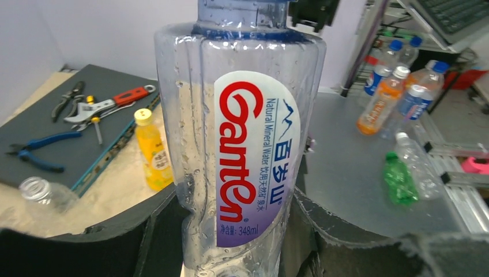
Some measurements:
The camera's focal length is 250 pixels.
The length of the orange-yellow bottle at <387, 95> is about 22.1 cm.
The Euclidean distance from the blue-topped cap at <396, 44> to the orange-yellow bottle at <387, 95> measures 17.5 cm.
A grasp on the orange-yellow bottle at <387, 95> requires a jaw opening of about 6.2 cm.
